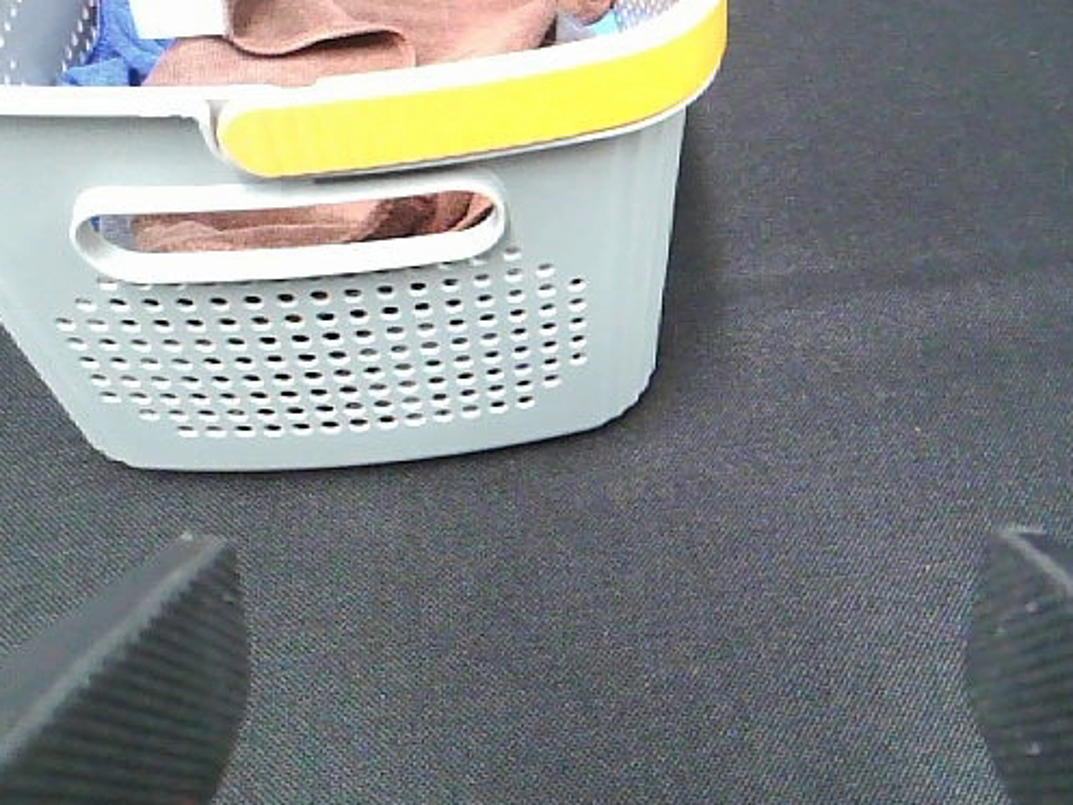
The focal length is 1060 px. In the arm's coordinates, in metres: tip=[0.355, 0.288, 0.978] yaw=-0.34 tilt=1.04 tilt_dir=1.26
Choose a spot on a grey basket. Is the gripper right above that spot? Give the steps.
Grey basket: pixel (353, 355)
Spot straight below the gripper: below the picture
Gap right in the picture ≈ -0.088 m
Gap up in the picture ≈ 0.166 m
Picture right, in the arm's axes = (cos(yaw), sin(yaw)) = (cos(-0.34), sin(-0.34)) = (0.943, -0.333)
Picture up, in the arm's axes = (-sin(yaw), cos(yaw)) = (0.333, 0.943)
Move = gap right × picture right + gap up × picture up = -0.088 × (0.943, -0.333) + 0.166 × (0.333, 0.943) = (-0.028, 0.186) m
Goal = tip + move = (0.355, 0.288) + (-0.028, 0.186) = (0.327, 0.474) m
Distance to move = √((-0.028)² + 0.186²) = 0.188 m
Lined up (within 0.02 m)? 0.188 ≥ 0.02, so no
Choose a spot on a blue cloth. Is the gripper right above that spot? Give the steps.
Blue cloth: pixel (109, 40)
Spot straight below the gripper: below the picture
Gap right in the picture ≈ -0.223 m
Gap up in the picture ≈ 0.346 m
Picture right, in the arm's axes = (cos(yaw), sin(yaw)) = (cos(-0.34), sin(-0.34)) = (0.943, -0.333)
Picture up, in the arm's axes = (-sin(yaw), cos(yaw)) = (0.333, 0.943)
Move = gap right × picture right + gap up × picture up = -0.223 × (0.943, -0.333) + 0.346 × (0.333, 0.943) = (-0.095, 0.401) m
Goal = tip + move = (0.355, 0.288) + (-0.095, 0.401) = (0.260, 0.689) m
Distance to move = √((-0.095)² + 0.401²) = 0.412 m
Lined up (within 0.02 m)? 0.412 ≥ 0.02, so no
